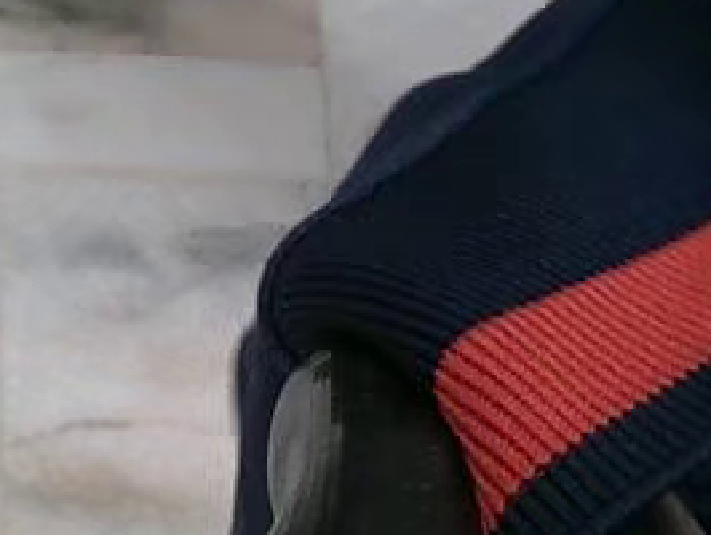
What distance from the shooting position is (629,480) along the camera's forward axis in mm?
61

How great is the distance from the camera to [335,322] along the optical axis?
0.08 meters

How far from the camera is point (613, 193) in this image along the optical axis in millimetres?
88

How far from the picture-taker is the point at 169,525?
786 mm

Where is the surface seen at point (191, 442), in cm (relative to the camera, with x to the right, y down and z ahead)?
(-12.2, 13.1, 81.0)

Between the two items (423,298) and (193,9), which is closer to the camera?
(423,298)

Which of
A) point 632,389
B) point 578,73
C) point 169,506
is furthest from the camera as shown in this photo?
point 169,506

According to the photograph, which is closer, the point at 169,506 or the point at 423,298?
the point at 423,298

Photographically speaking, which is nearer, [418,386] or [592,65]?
[418,386]

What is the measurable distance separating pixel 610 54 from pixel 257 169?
0.80m

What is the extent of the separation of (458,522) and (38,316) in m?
0.83

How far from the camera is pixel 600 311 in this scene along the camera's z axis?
0.07 metres

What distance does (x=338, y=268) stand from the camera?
0.279 feet

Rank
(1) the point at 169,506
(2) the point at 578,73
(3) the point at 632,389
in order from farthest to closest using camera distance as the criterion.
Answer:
(1) the point at 169,506 > (2) the point at 578,73 > (3) the point at 632,389

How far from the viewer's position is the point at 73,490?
796 millimetres

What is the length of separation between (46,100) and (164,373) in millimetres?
267

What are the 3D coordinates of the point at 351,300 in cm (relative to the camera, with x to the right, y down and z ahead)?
(0.0, 0.3, 8.3)

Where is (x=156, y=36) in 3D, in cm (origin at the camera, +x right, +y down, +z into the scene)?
(-17.1, -19.9, 94.8)

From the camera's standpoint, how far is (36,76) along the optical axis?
0.94 m

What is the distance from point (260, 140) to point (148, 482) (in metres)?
0.29

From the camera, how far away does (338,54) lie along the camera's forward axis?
938 millimetres

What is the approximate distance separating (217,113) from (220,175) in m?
0.06

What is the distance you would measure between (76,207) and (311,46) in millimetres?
241
